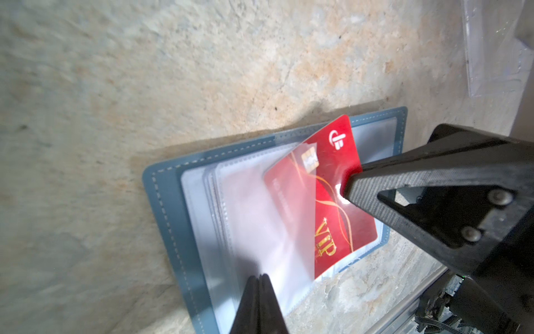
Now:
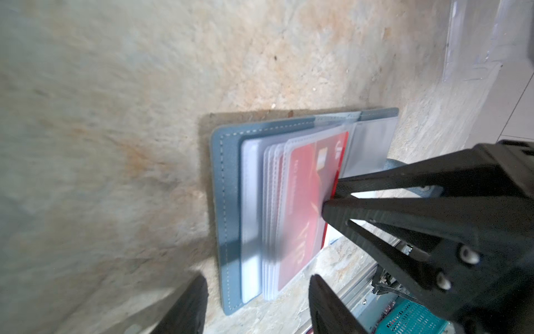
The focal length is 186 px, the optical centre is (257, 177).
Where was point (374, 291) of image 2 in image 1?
[419, 329]
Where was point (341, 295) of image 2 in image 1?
[376, 330]
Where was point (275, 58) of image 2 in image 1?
[276, 108]
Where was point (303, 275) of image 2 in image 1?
[324, 305]
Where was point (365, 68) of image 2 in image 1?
[369, 100]
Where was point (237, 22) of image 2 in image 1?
[241, 89]
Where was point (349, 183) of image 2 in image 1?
moved
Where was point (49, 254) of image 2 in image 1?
[97, 281]
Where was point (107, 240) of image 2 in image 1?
[139, 270]
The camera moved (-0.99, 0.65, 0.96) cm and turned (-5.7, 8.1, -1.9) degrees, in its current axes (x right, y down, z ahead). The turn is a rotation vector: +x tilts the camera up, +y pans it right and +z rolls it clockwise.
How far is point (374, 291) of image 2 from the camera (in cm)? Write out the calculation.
In image 1: (419, 329)
Lens distortion: small, but non-square pixels can throw off triangulation
Estimated depth ≈ 34.8 cm
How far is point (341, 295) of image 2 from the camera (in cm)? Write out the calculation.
In image 1: (376, 330)
Lens distortion: small, but non-square pixels can throw off triangulation
Estimated depth ≈ 25.9 cm
